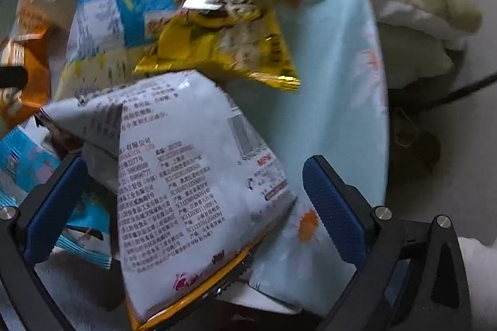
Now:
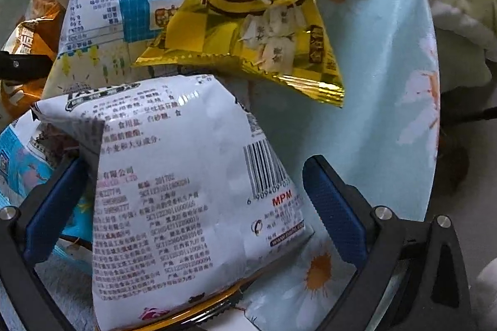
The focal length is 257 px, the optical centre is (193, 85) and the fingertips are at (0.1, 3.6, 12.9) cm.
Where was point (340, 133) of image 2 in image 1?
[300, 115]
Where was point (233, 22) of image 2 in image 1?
[211, 34]
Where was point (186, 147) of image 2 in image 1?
[186, 120]
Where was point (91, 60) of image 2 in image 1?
[99, 64]
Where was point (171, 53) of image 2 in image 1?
[163, 61]
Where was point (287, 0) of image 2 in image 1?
[251, 15]
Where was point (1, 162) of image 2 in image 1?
[10, 162]
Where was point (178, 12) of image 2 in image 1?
[167, 27]
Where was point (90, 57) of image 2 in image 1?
[98, 61]
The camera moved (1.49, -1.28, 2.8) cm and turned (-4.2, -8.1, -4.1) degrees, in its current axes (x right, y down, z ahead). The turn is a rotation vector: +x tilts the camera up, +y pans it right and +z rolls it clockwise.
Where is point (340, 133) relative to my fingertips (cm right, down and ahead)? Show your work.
Same point in image 1: (300, 115)
Lens distortion: too large to triangulate
Depth by eye ≈ 12.9 cm
Right of the camera ≈ 8.5 cm
Down from the camera ≈ 2.8 cm
From the fingertips = (right, down, depth) - fingertips = (8.5, 2.8, 12.9) - (0.1, 3.6, 12.9) = (8.4, -0.8, 0.0) cm
If I closed now, would that point be between the fingertips? no
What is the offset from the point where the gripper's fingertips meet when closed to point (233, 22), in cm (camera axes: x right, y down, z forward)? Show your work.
Same point in image 1: (211, 34)
Lens distortion: small
Corrected for the turn = (211, 34) rotated by (4.2, 8.1, 4.1) degrees = (253, 16)
Parallax in x = 253 - 233 = 20 px
Pixels from centre = 253 - 193 = 60 px
Depth = (focal length × move right - pixels from centre × move ahead) / parallax = (257 × 1.49 - 60 × 2.8) / 20 = (382.93 - 168) / 20 = 214.93 / 20 = 10.7 cm
Right of the camera ≈ 1.7 cm
Down from the camera ≈ -2.8 cm
From the fingertips = (right, down, depth) - fingertips = (1.7, -2.8, 10.7) - (0.1, 3.6, 12.9) = (1.6, -6.4, -2.2) cm
If I closed now, would that point be between the fingertips? no
